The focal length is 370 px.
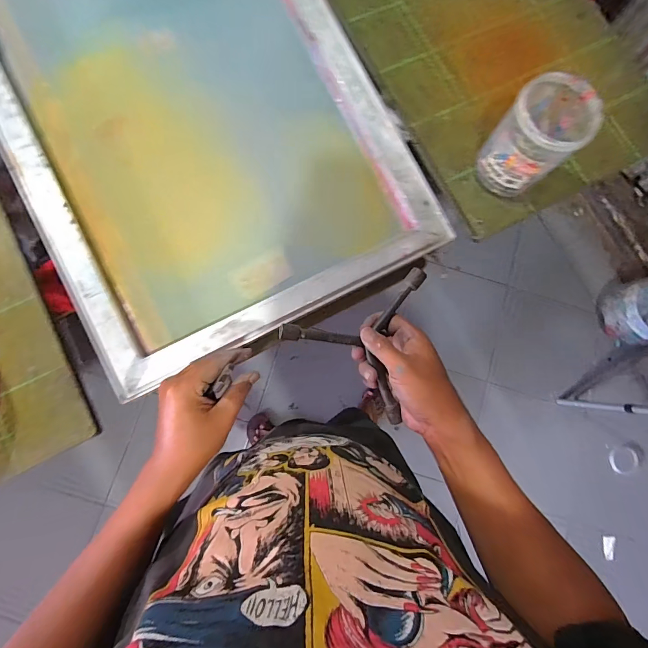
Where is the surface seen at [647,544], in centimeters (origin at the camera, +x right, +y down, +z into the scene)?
(113.2, 77.0, 131.1)

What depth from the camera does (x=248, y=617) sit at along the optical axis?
0.219 m

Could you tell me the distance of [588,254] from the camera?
1.593 meters

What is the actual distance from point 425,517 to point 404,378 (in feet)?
0.440

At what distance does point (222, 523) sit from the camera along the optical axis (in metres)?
0.302

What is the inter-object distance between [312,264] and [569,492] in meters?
1.450

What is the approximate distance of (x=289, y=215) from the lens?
1.706 ft

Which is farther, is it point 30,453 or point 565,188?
point 565,188

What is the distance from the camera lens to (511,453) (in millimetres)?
1466

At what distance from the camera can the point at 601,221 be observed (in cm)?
151.1

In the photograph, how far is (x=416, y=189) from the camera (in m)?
0.516

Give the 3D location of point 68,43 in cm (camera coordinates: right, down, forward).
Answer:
(-34.8, -38.1, 50.9)

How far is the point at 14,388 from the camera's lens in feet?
1.552

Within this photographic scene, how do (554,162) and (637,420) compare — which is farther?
(637,420)

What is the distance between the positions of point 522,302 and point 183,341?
4.488ft

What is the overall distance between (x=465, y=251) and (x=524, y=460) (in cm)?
83.5

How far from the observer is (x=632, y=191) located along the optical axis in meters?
1.513

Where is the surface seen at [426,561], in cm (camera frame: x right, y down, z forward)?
(7.3, 16.8, 26.5)

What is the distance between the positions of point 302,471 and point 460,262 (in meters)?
1.331

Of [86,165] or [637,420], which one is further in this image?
[637,420]

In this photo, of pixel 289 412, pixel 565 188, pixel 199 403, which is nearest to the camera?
pixel 199 403

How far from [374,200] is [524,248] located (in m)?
1.226

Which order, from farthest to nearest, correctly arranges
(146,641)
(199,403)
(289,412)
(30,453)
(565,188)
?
1. (289,412)
2. (565,188)
3. (30,453)
4. (199,403)
5. (146,641)
